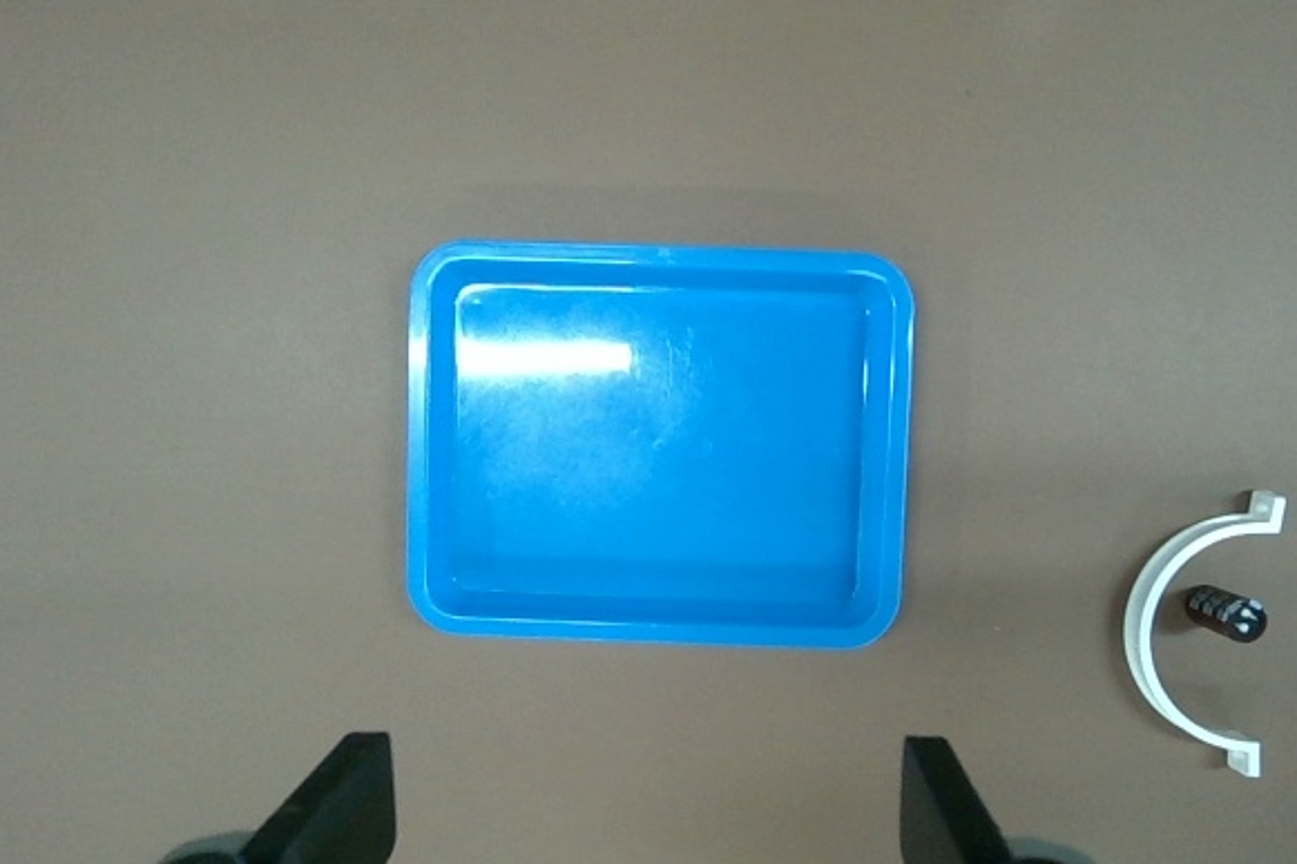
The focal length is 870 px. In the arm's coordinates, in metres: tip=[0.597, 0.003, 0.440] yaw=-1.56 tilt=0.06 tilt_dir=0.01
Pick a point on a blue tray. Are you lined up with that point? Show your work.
Blue tray: pixel (661, 432)
Where the gripper would land: (688, 532)
Error right in the picture ≈ -0.016 m
Error up in the picture ≈ 0.071 m
Picture right, in the arm's axes = (cos(yaw), sin(yaw)) = (cos(-1.56), sin(-1.56)) = (0.011, -1.000)
Picture up, in the arm's axes = (-sin(yaw), cos(yaw)) = (1.000, 0.011)
Move = error right × picture right + error up × picture up = -0.016 × (0.011, -1.000) + 0.071 × (1.000, 0.011) = (0.071, 0.017) m
Goal = tip + move = (0.597, 0.003) + (0.071, 0.017) = (0.668, 0.020) m
Distance to move = √(0.071² + 0.017²) = 0.073 m
Lined up (within 0.02 m)? 0.073 ≥ 0.02, so no
